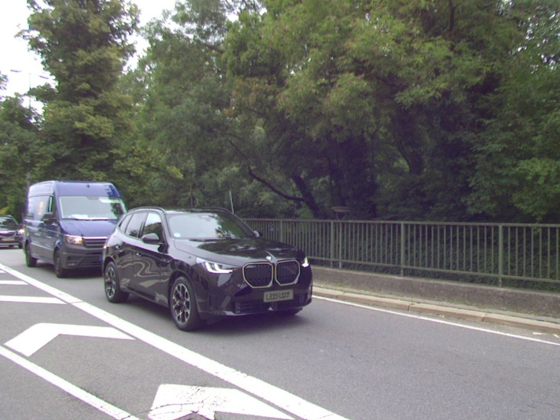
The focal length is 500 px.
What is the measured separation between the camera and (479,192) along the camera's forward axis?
43.6 ft

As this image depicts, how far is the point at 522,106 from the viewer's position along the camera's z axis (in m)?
12.8

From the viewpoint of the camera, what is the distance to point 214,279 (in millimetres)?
6380

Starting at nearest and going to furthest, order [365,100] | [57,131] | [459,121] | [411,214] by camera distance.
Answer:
[365,100]
[459,121]
[411,214]
[57,131]

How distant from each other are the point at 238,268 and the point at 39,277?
884 centimetres

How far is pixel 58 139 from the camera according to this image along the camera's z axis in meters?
36.2

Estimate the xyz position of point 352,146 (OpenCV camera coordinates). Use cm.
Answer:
(277, -235, 1911)

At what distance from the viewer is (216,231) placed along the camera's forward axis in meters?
9.20

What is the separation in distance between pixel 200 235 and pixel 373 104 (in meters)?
5.51

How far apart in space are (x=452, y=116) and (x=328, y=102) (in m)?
4.13

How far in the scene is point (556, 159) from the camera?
12.3 metres

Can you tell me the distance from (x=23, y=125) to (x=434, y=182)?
2967 centimetres

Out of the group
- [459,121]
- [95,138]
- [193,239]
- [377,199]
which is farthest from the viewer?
[95,138]

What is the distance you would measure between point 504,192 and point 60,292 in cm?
1093

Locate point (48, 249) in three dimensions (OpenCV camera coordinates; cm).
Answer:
(-613, 104, 1371)

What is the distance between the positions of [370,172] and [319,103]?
5370 millimetres

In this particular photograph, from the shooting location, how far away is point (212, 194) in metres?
64.2

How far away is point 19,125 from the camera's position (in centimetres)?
3483

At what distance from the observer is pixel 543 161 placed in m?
11.8

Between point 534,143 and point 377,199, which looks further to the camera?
point 377,199

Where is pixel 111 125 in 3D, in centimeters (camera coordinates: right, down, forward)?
(-1101, -541, 3377)

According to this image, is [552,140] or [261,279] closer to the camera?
[261,279]

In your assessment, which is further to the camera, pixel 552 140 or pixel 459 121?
pixel 459 121
